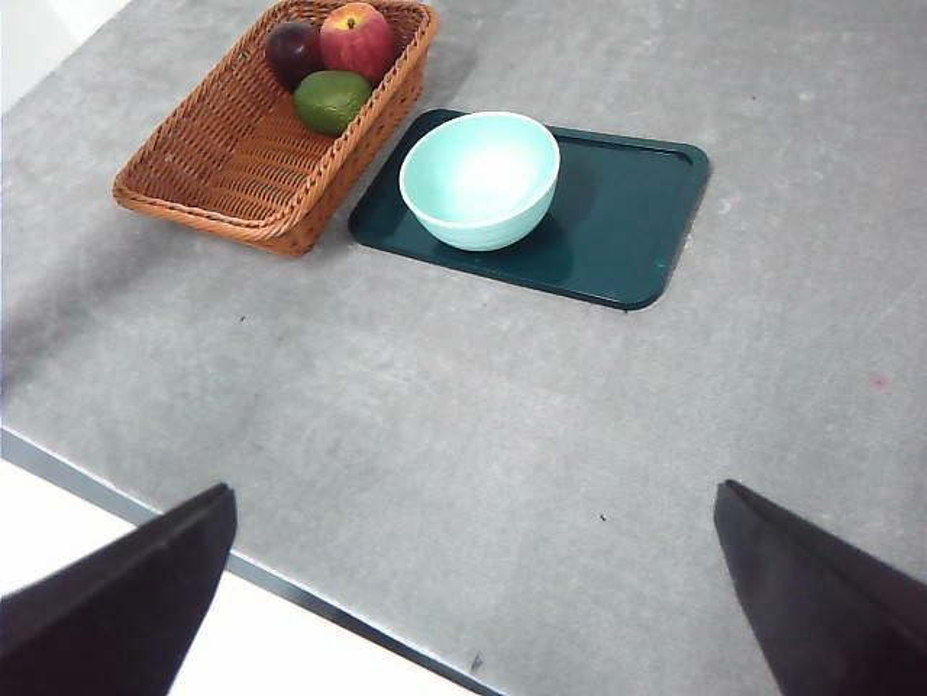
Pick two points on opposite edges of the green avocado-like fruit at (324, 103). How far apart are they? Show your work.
True size ≈ 6.2 cm
Endpoints: (306, 126), (351, 71)
Size in the image = √((351 - 306)² + (126 - 71)²) = 71 px
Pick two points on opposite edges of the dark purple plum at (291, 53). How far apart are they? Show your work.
True size ≈ 5.3 cm
Endpoints: (270, 66), (317, 38)
Size in the image = √((317 - 270)² + (66 - 38)²) = 55 px
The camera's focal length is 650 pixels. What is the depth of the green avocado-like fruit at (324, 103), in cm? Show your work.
Distance = focal length · true size / size in the image = 650 · 6.2 / 71 = 56.8 cm
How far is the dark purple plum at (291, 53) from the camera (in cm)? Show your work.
Distance = focal length · true size / size in the image = 650 · 5.3 / 55 = 62.6 cm
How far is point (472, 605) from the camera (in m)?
0.38
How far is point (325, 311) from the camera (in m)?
0.51
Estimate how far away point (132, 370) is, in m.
0.52
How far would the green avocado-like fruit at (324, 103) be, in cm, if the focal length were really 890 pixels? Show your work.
Distance = focal length · true size / size in the image = 890 · 6.2 / 71 = 77.7 cm
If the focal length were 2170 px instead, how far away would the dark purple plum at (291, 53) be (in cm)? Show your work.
Distance = focal length · true size / size in the image = 2170 · 5.3 / 55 = 209.1 cm
